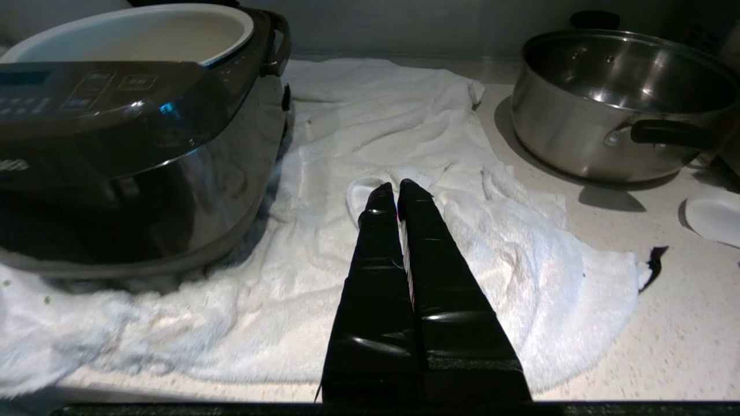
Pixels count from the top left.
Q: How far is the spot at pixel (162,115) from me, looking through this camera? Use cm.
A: Approximately 23.5 centimetres.
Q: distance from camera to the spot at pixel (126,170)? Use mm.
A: Approximately 236 millimetres.
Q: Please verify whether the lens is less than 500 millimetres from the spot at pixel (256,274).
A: Yep.
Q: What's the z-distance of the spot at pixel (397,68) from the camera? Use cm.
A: Approximately 64.3 centimetres.
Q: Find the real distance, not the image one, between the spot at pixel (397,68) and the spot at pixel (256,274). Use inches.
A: Approximately 17.7 inches.
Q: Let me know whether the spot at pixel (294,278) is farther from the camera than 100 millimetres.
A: Yep.
